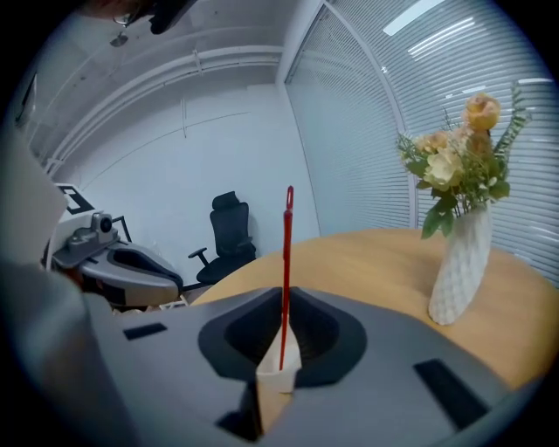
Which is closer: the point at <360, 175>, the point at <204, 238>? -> the point at <360, 175>
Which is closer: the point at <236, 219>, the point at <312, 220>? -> the point at <236, 219>
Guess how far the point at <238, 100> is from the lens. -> 134cm
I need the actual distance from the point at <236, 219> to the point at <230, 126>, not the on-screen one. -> 118cm
